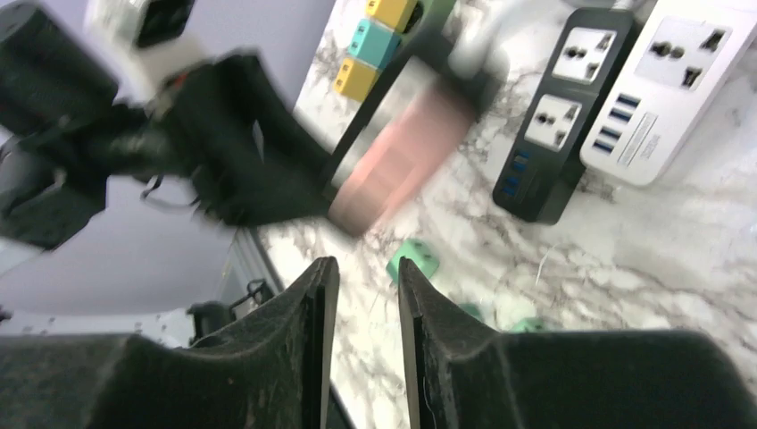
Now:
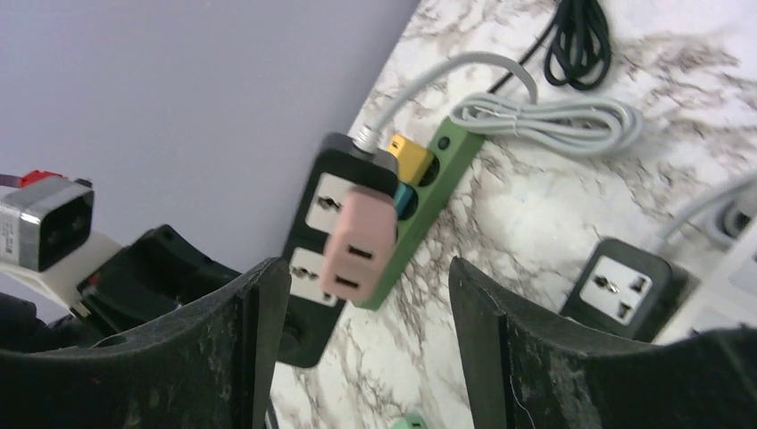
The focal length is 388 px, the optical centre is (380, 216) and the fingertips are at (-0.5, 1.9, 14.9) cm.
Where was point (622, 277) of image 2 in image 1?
[590, 41]
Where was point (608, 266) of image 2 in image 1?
[578, 36]
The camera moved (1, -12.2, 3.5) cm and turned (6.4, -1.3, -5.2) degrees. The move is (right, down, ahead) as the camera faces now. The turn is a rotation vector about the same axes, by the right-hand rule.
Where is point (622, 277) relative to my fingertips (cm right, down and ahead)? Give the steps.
In image 1: (590, 41)
Lens distortion: small
Corrected for the turn = (590, 41) rotated by (-6.4, 1.3, 5.2) degrees = (606, 108)
Parallax in y = 108 - 277 = -169 px
Pixels from centre = 108 - 216 = -108 px
Depth = (focal length · move down - pixels from centre · move ahead) / parallax = (388 · (-12.2) - (-108) · 3.5) / (-169) = (-4733.6 - (-378)) / (-169) = -4355.6 / (-169) = 25.8 cm
Right of the camera ≈ 16.3 cm
Down from the camera ≈ 4.1 cm
From the fingertips = (right, down, depth) - fingertips = (16.3, 4.1, 25.8) - (-0.5, 1.9, 14.9) = (16.8, 2.2, 10.9) cm
Is that point where the fingertips would close? no
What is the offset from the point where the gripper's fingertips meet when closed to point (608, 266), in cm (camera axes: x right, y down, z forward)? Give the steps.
In image 1: (578, 36)
Lens distortion: small
Corrected for the turn = (578, 36) rotated by (-6.4, 1.3, 5.2) degrees = (594, 103)
Parallax in y = 103 - 266 = -163 px
Pixels from centre = 103 - 216 = -113 px
Depth = (focal length · move down - pixels from centre · move ahead) / parallax = (388 · (-12.2) - (-113) · 3.5) / (-163) = (-4733.6 - (-395.5)) / (-163) = -4338.1 / (-163) = 26.6 cm
Right of the camera ≈ 15.8 cm
Down from the camera ≈ 3.5 cm
From the fingertips = (right, down, depth) - fingertips = (15.8, 3.5, 26.6) - (-0.5, 1.9, 14.9) = (16.3, 1.6, 11.7) cm
Is that point where the fingertips would close? no
